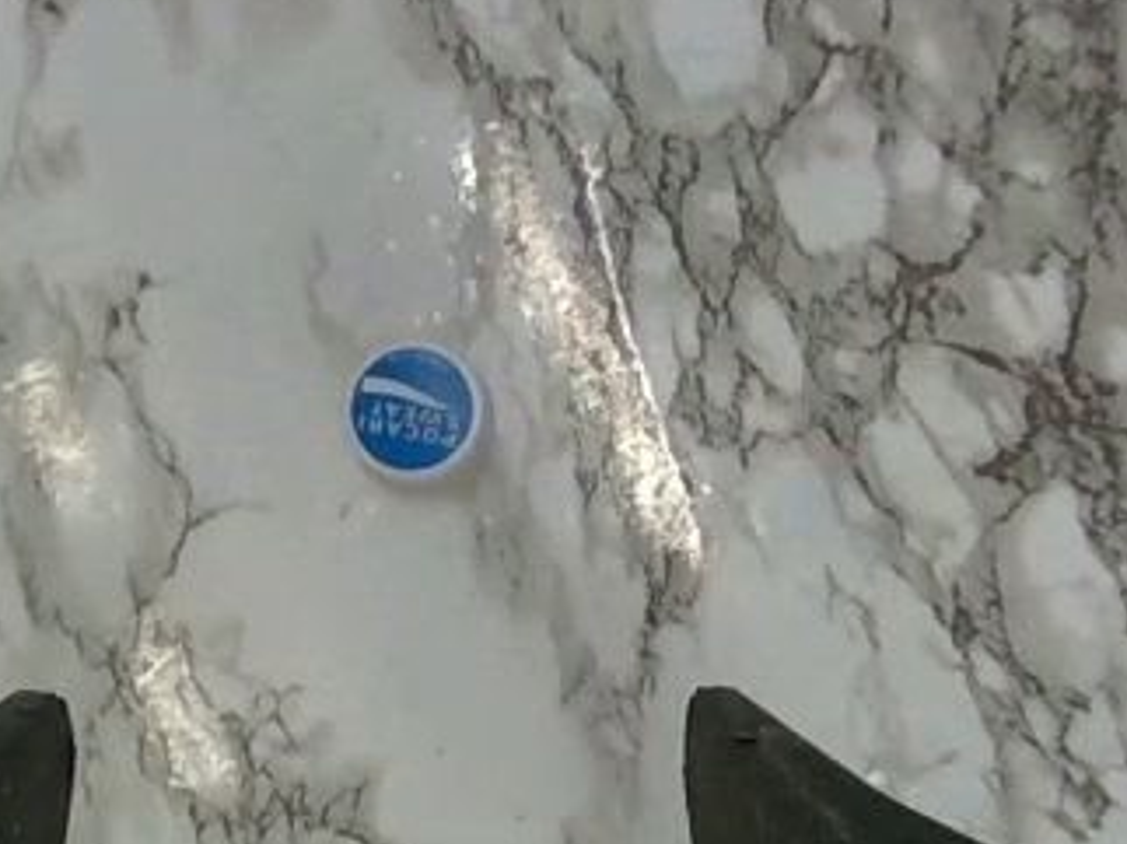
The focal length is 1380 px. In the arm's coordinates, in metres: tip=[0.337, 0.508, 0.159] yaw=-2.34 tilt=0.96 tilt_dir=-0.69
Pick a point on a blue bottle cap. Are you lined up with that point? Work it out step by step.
Blue bottle cap: pixel (414, 397)
Spot straight below the gripper: (477, 693)
Error right in the picture ≈ -0.011 m
Error up in the picture ≈ 0.059 m
Picture right, in the arm's axes = (cos(yaw), sin(yaw)) = (cos(-2.34), sin(-2.34)) = (-0.696, -0.718)
Picture up, in the arm's axes = (-sin(yaw), cos(yaw)) = (0.718, -0.696)
Move = error right * picture right + error up * picture up = -0.011 * (-0.696, -0.718) + 0.059 * (0.718, -0.696) = (0.050, -0.033) m
New position = tip + move = (0.337, 0.508) + (0.050, -0.033) = (0.387, 0.475) m
Distance to move = sqrt(0.050^2 + (-0.033)^2) = 0.060 m
Lined up (within 0.02 m)? 0.060 >= 0.02, so no
